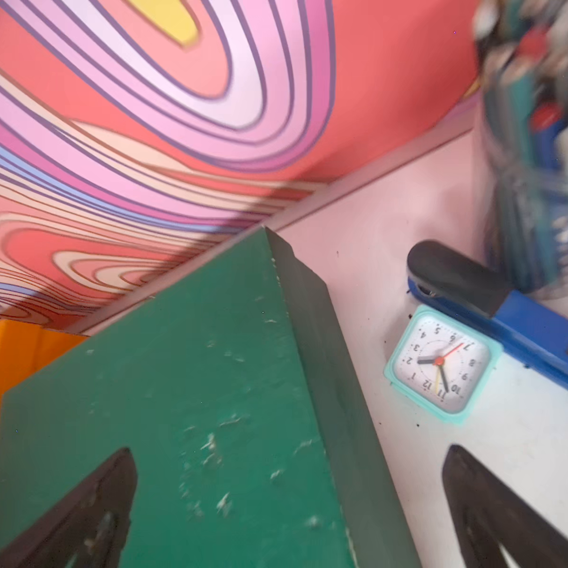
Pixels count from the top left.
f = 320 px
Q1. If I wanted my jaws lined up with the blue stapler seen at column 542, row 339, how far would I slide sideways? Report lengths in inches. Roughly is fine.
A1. 6 inches right

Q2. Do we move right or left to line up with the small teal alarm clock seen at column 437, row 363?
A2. right

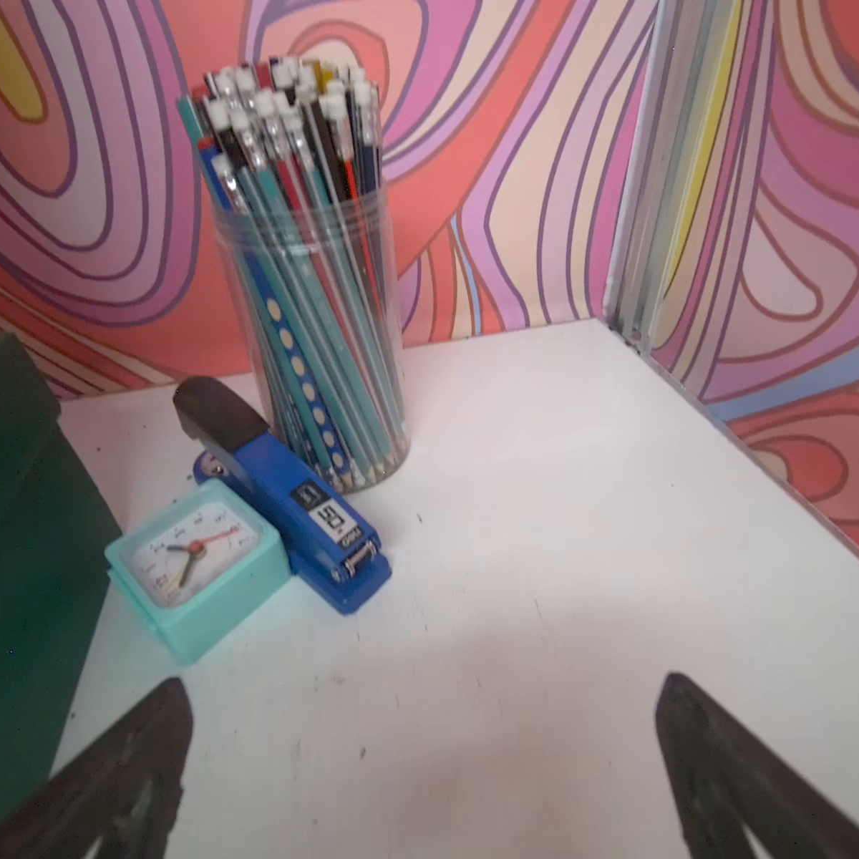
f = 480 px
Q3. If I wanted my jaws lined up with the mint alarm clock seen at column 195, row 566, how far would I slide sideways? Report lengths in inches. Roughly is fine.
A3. 4 inches left

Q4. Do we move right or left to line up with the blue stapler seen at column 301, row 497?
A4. left

